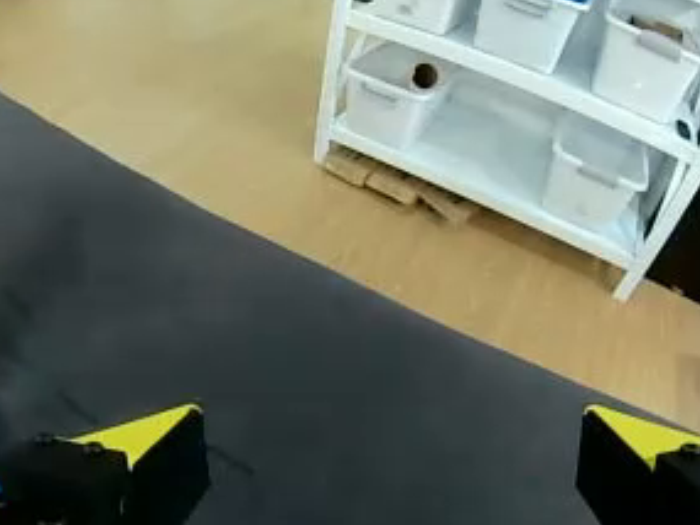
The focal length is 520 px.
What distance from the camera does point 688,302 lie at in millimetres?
1482

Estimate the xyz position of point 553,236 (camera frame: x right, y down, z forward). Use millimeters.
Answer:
(679, -83, 1644)

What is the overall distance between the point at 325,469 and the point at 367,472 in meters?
0.027

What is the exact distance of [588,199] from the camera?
1.402 metres

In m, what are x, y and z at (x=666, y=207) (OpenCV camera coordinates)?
(0.899, -0.151, 1.281)

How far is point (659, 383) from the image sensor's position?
1252 mm

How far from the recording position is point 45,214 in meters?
0.442

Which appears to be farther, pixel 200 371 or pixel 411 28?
pixel 411 28

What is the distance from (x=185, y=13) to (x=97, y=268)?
2.661 m

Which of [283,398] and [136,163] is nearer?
[283,398]

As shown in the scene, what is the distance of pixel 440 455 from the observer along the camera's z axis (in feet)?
1.089

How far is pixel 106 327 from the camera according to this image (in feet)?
1.210

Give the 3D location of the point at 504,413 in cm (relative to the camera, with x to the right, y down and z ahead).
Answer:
(11.1, 11.3, 36.0)

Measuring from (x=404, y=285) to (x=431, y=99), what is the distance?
1.804 ft

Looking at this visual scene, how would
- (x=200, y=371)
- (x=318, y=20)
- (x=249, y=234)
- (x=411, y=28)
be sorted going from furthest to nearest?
(x=318, y=20) > (x=411, y=28) > (x=249, y=234) > (x=200, y=371)

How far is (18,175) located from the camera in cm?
47.5

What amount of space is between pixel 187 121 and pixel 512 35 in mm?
1223

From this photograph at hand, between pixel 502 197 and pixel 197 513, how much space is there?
1.388 m

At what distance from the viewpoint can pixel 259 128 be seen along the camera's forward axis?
1.872 meters

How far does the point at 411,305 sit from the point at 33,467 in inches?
52.40

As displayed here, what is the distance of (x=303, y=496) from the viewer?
11.89 inches

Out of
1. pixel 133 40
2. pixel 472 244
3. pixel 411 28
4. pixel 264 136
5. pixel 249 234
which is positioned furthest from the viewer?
pixel 133 40

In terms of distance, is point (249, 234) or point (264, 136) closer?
point (249, 234)
